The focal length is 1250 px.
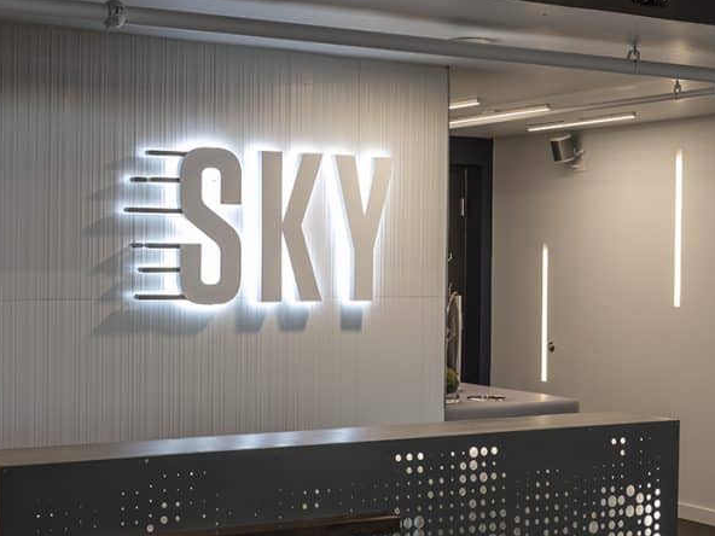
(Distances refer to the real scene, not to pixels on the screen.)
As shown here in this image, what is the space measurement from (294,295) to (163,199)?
31.6 inches

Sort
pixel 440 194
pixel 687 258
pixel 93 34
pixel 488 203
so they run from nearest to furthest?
pixel 93 34 → pixel 440 194 → pixel 687 258 → pixel 488 203

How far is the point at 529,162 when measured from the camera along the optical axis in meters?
10.1

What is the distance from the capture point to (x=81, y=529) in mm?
3313

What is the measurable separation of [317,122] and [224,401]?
4.66 feet

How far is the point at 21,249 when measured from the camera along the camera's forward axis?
530 centimetres

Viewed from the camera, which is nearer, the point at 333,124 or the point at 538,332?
the point at 333,124

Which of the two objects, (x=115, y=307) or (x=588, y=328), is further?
(x=588, y=328)

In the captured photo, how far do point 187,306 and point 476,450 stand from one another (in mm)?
2033

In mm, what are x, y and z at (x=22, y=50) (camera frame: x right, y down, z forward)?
(-1429, -930, 5308)

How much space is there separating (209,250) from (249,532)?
2.41m

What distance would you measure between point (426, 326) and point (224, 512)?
119 inches

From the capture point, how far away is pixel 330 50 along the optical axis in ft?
19.4

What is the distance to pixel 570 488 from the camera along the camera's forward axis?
169 inches

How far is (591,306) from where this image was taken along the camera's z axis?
31.0 feet

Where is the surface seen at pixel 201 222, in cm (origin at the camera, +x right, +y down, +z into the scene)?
(-71, -21, 567)

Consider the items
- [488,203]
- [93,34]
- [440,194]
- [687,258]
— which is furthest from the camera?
[488,203]

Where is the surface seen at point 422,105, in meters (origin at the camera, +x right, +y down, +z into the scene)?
(0.33, -0.83, 6.39)

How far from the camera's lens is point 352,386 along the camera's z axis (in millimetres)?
6209

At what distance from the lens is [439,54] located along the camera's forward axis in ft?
17.8

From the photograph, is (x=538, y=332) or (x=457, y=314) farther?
(x=538, y=332)

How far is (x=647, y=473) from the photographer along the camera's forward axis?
14.7 ft

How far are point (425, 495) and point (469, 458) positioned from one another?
0.67 feet
